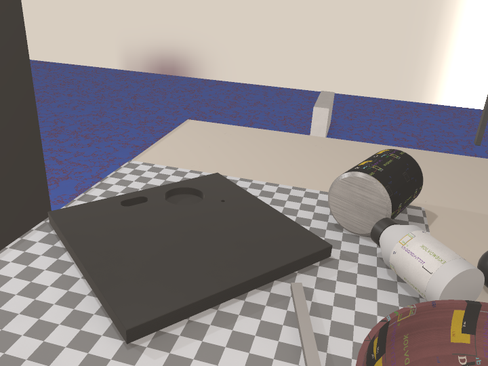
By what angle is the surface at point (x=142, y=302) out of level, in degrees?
0 degrees
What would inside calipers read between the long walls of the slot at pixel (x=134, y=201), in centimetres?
1.7 cm
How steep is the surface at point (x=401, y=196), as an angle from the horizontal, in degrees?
72 degrees
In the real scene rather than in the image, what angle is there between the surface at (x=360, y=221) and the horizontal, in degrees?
90 degrees
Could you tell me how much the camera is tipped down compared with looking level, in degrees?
25 degrees
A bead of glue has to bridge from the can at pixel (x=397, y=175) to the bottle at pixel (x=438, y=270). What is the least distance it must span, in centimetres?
0.6 cm
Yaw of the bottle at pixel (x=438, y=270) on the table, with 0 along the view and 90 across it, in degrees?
23 degrees
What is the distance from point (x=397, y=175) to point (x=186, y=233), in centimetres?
23.8 cm
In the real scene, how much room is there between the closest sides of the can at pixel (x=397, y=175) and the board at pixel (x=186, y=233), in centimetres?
4.5 cm
